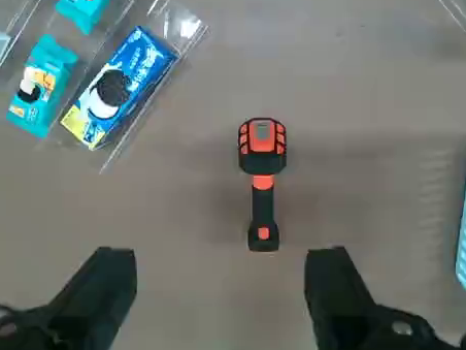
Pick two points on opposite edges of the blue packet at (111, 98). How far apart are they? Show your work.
True size ≈ 17.8 cm
Edges: (79, 139), (158, 41)
Apparent size = √((158 - 79)² + (139 - 41)²) = 126 px
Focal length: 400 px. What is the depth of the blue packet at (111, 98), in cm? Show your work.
Depth = focal length × true size / apparent size = 400 × 17.8 / 126 = 56.5 cm
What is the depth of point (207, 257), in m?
0.68
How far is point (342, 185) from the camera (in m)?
0.65
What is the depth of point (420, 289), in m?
0.68
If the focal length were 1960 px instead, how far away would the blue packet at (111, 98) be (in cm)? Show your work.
Depth = focal length × true size / apparent size = 1960 × 17.8 / 126 = 276.9 cm
